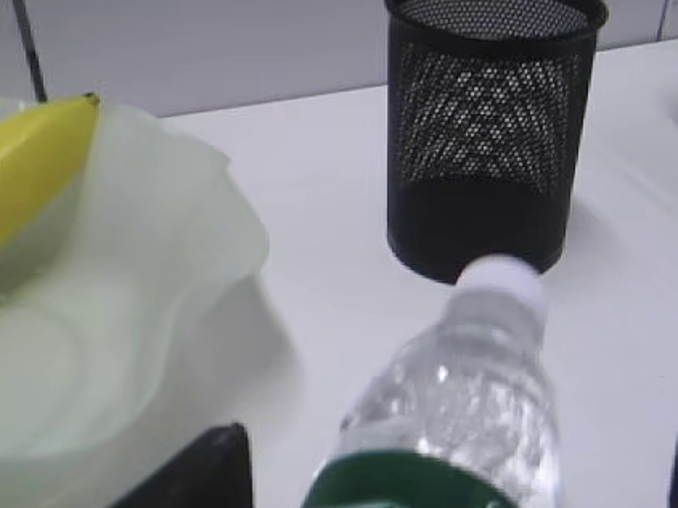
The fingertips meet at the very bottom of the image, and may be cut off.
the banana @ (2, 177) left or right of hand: left
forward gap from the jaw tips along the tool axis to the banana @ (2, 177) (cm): 17.1
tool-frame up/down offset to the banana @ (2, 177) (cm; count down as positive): -0.6
